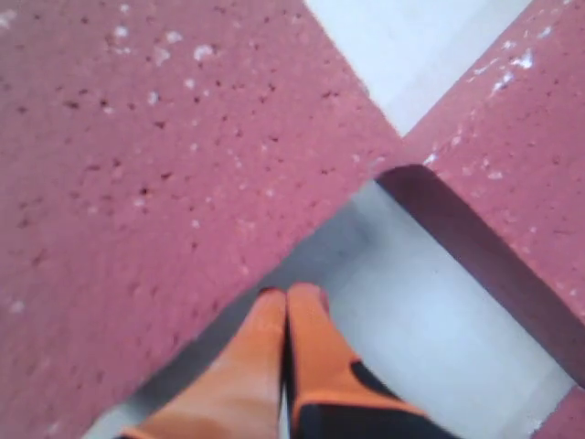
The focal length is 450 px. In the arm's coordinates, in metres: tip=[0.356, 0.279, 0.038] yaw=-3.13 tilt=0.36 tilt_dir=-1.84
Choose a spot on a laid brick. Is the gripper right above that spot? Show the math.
Laid brick: at (512, 156)
Spot straight below the gripper: (273, 283)
Gap right in the image ≈ 0.066 m
Gap up in the image ≈ 0.045 m
Image right, in the arm's axes = (cos(yaw), sin(yaw)) = (cos(-3.13), sin(-3.13)) = (-1.000, -0.012)
Image up, in the arm's axes = (-sin(yaw), cos(yaw)) = (0.012, -1.000)
Move = gap right * image right + gap up * image up = 0.066 * (-1.000, -0.012) + 0.045 * (0.012, -1.000) = (-0.065, -0.046) m
New position = tip + move = (0.356, 0.279) + (-0.065, -0.046) = (0.291, 0.233) m
Distance to move = sqrt((-0.065)^2 + (-0.046)^2) = 0.080 m
Lined up (within 0.02 m)? 0.080 >= 0.02, so no
